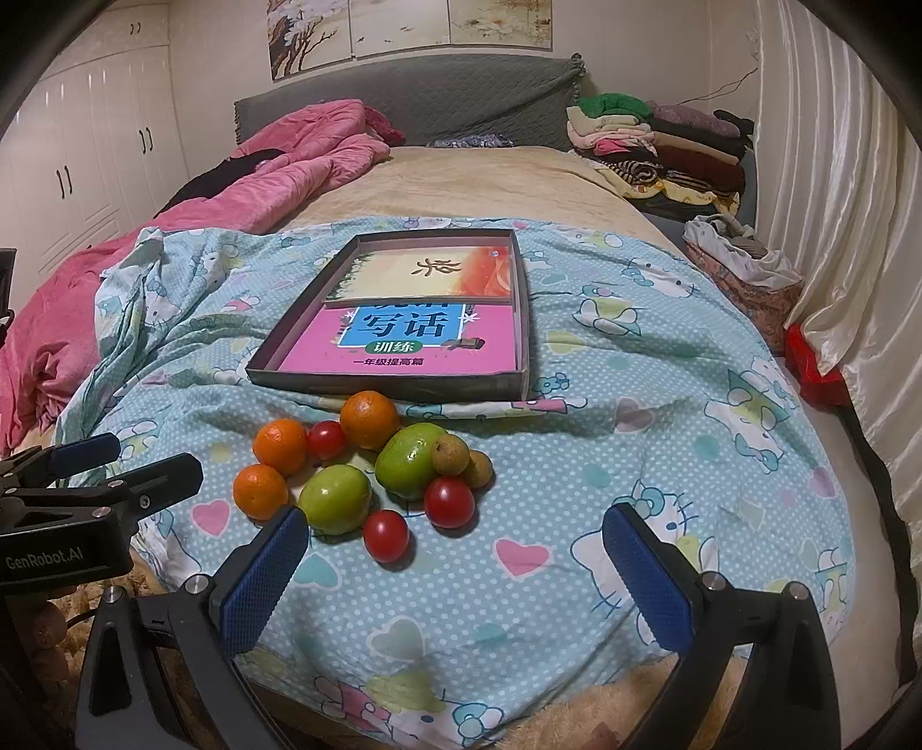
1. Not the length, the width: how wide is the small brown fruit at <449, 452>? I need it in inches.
~0.8 inches.
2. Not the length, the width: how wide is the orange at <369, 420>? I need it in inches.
~1.5 inches.
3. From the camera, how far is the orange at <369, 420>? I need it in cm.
~22.5 centimeters.
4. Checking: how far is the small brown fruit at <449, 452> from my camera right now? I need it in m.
~0.199 meters.
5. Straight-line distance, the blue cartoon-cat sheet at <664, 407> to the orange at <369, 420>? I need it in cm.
~21.5 centimeters.
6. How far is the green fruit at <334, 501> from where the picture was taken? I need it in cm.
~19.7 centimeters.
